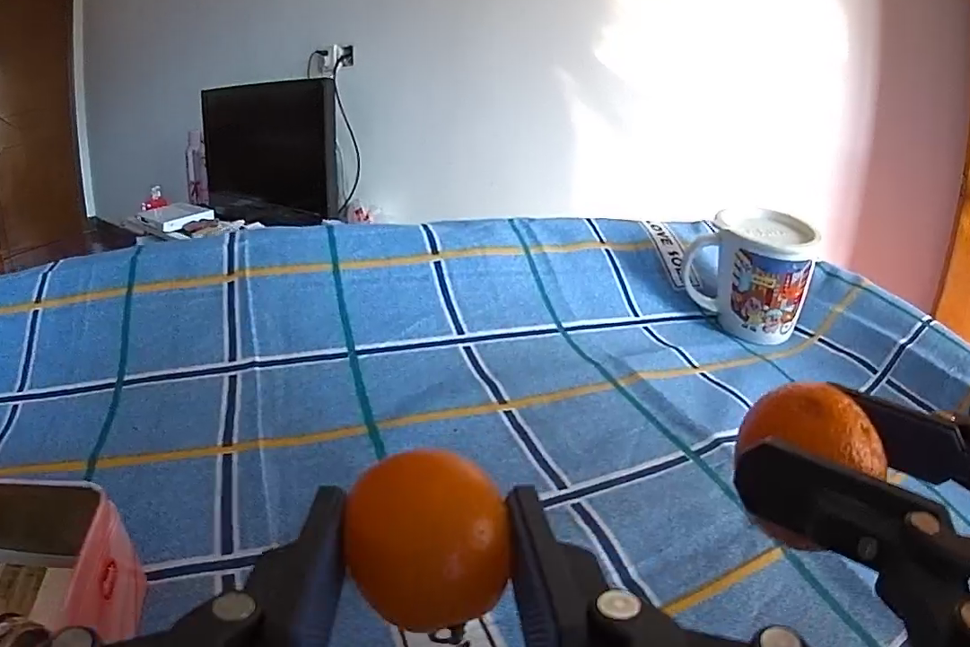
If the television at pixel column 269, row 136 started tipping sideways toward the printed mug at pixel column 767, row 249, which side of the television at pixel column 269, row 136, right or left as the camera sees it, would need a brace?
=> right
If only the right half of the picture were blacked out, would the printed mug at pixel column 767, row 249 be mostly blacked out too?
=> yes
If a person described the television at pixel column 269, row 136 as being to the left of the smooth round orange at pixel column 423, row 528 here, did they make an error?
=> no
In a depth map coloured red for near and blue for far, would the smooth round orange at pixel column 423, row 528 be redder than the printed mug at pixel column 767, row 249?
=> yes
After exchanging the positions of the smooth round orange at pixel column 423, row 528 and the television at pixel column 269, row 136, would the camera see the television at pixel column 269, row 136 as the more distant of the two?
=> no
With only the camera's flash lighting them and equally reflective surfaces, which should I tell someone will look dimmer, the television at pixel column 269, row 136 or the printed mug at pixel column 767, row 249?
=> the television
